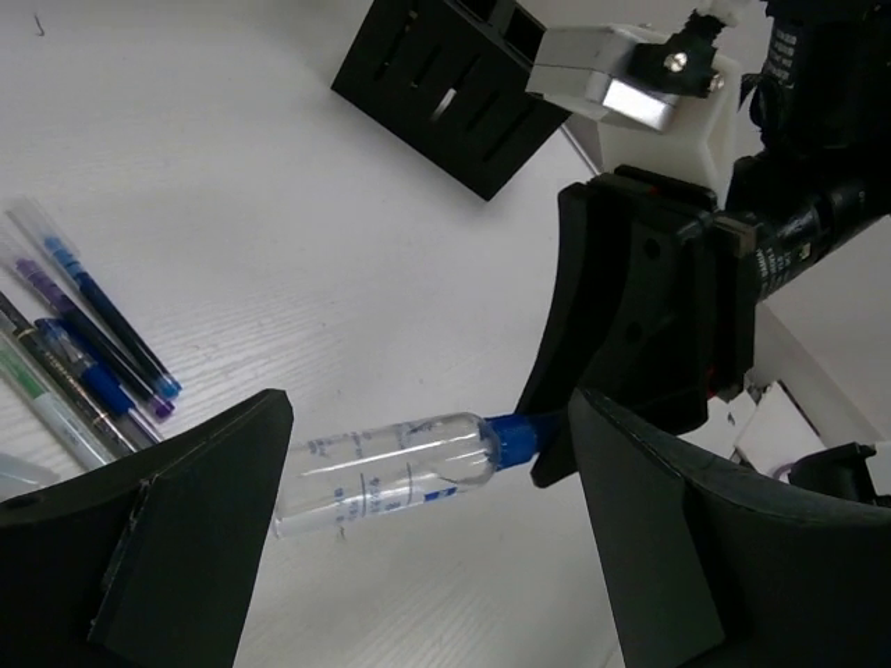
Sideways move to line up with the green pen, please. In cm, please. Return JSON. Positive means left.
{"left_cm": 19}
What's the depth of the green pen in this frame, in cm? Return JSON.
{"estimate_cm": 26}
